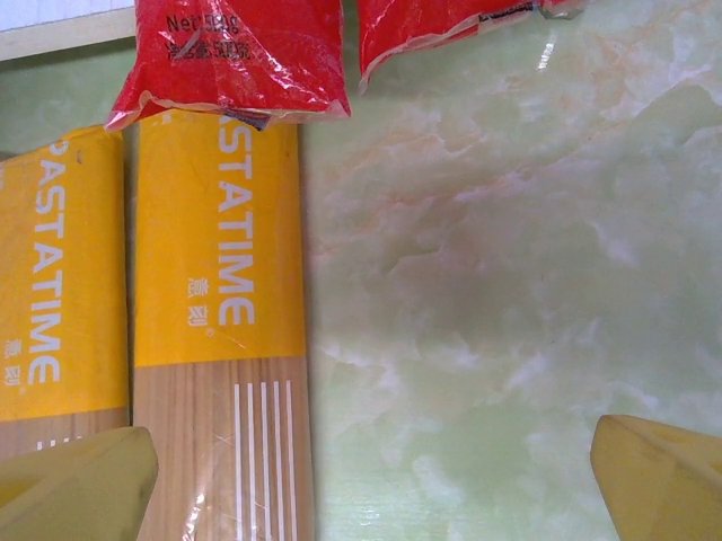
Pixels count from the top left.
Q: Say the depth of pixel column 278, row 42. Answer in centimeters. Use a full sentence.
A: Pixel column 278, row 42 lies at roughly 14.5 centimeters from the camera.
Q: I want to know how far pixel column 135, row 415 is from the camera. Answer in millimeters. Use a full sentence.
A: The estimated depth of pixel column 135, row 415 from the camera is 203 millimeters.
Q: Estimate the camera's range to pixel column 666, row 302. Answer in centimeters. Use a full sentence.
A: Pixel column 666, row 302 is at a depth of 19.9 centimeters.
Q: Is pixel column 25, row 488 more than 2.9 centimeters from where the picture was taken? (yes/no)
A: yes
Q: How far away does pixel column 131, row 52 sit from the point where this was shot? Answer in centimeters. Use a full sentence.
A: In this image, the depth of pixel column 131, row 52 is roughly 26.3 centimeters.
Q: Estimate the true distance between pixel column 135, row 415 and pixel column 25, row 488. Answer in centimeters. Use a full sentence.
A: The segment joining pixel column 135, row 415 and pixel column 25, row 488 has a length of 14.7 centimeters.
